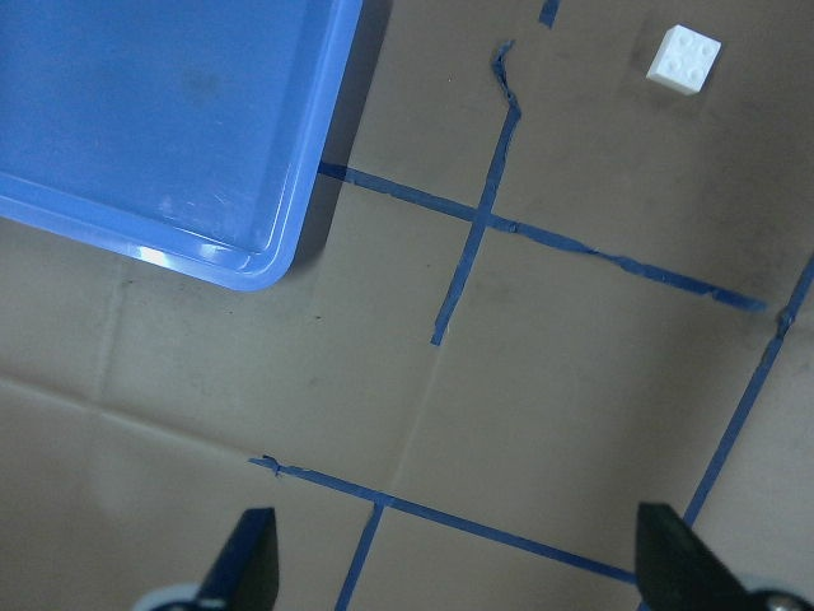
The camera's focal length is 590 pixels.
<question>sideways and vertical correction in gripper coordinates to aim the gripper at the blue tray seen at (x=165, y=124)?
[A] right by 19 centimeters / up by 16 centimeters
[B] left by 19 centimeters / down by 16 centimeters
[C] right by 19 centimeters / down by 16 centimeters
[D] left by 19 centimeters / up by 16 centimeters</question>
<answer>[D]</answer>
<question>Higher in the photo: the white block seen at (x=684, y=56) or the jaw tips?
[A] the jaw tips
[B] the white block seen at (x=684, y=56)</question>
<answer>[B]</answer>
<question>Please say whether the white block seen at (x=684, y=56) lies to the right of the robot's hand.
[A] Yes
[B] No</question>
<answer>[A]</answer>
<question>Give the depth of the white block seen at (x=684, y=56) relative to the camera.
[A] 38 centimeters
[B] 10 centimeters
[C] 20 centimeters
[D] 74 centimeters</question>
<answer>[A]</answer>
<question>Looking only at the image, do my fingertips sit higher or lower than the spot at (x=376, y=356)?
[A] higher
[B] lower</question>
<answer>[B]</answer>
